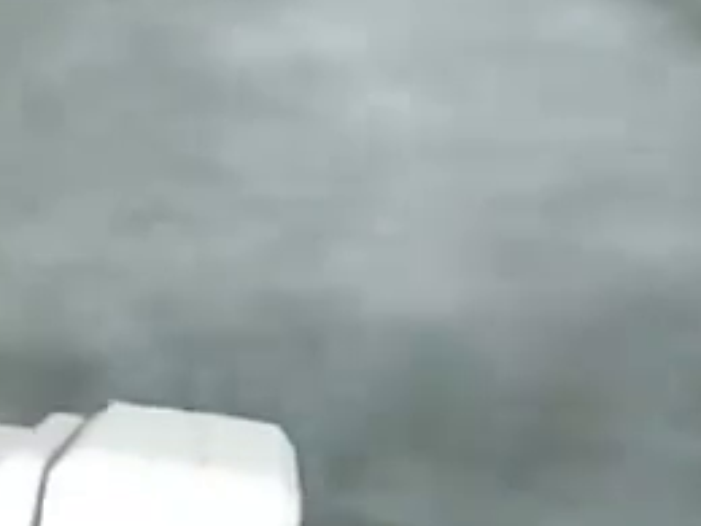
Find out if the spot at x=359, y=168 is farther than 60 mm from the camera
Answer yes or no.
Yes
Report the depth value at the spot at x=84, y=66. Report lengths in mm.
140 mm
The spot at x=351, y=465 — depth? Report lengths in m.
0.146 m
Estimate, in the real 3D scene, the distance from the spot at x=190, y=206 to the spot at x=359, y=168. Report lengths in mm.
20 mm
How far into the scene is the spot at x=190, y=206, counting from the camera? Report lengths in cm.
14.2 cm
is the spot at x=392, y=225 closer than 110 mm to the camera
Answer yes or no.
No
